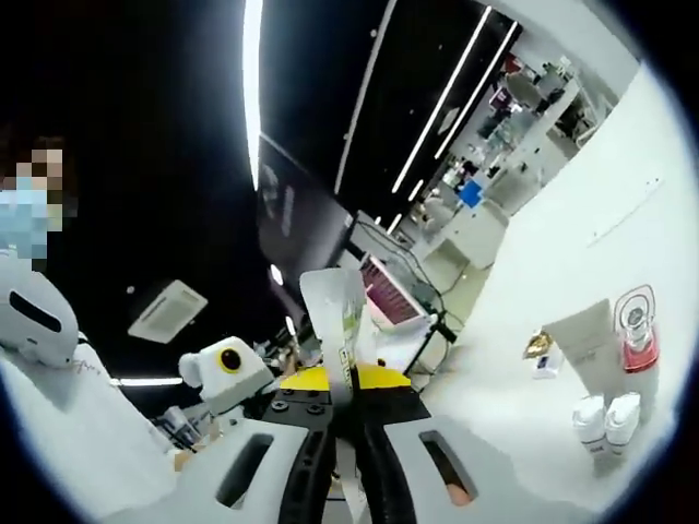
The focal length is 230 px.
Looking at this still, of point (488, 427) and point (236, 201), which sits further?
point (236, 201)

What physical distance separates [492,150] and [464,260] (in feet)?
10.18

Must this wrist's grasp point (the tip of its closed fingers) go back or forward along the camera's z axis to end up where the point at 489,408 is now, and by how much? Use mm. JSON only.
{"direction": "forward", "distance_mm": 161}

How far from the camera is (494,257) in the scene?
252.6 centimetres

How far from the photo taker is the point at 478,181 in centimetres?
245.6

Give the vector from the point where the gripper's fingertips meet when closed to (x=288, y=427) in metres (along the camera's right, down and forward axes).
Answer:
(-0.029, -0.003, -0.070)

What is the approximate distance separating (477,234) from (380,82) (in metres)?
2.56

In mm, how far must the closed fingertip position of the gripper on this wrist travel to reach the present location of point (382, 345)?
708

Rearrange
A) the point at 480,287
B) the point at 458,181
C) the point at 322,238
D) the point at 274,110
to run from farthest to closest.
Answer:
the point at 458,181
the point at 480,287
the point at 274,110
the point at 322,238

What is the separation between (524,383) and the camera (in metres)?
0.26

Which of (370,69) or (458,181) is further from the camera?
(458,181)

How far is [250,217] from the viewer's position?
2.64 meters

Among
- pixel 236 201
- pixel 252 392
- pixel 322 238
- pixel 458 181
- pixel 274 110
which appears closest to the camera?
pixel 252 392

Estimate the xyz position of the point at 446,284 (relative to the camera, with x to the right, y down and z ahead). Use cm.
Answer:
(168.7, 35.5, 362.3)

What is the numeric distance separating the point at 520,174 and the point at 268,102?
7.962ft

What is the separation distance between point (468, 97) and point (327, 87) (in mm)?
4345

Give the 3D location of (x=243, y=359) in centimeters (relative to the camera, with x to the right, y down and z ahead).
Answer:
(-10.4, 9.7, 20.3)

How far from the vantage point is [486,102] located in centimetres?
368.6

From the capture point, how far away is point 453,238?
2857 mm

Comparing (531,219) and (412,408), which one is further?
(531,219)

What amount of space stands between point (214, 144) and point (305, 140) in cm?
126.6

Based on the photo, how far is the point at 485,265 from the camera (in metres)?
2.72

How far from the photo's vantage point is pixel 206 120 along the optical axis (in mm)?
1404

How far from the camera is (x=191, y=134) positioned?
1.39 meters

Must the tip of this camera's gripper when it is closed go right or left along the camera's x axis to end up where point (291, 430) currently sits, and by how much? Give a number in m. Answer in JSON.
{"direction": "left", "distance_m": 0.028}

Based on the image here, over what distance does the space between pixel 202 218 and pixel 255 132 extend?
1098mm

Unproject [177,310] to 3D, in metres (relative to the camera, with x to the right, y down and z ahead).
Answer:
(-2.069, 0.583, 2.255)
